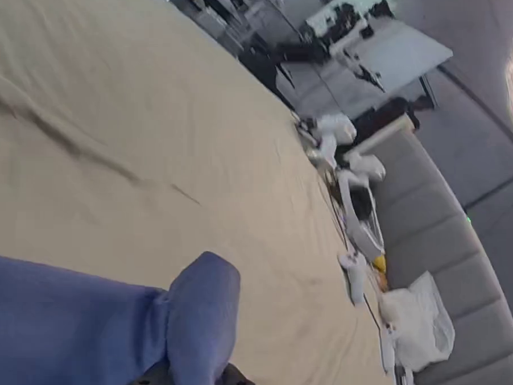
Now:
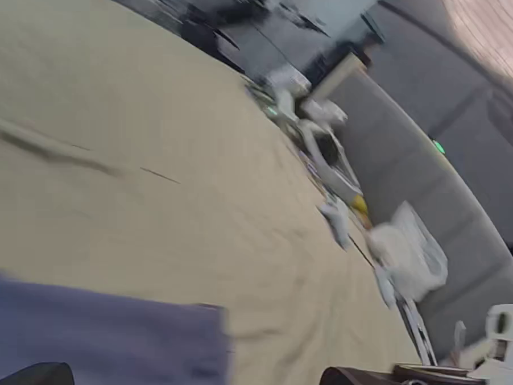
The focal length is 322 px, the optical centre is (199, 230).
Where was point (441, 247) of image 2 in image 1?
[452, 322]
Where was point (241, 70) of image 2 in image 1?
[292, 107]
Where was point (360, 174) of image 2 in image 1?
[387, 234]
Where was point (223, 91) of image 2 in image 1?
[269, 124]
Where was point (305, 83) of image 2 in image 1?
[352, 132]
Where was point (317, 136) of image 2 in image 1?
[353, 187]
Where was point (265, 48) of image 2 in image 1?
[320, 90]
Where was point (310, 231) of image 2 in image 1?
[324, 281]
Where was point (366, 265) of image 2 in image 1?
[373, 326]
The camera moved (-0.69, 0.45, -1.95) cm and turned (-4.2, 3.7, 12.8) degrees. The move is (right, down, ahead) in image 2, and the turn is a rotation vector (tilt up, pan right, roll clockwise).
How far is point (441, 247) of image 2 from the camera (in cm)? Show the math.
Match in image 1: (452, 322)
Lens distortion: too large to triangulate
Depth ≈ 81.5 cm
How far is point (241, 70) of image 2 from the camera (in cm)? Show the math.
Match in image 1: (292, 107)
Lens distortion: too large to triangulate
Depth ≈ 264.4 cm
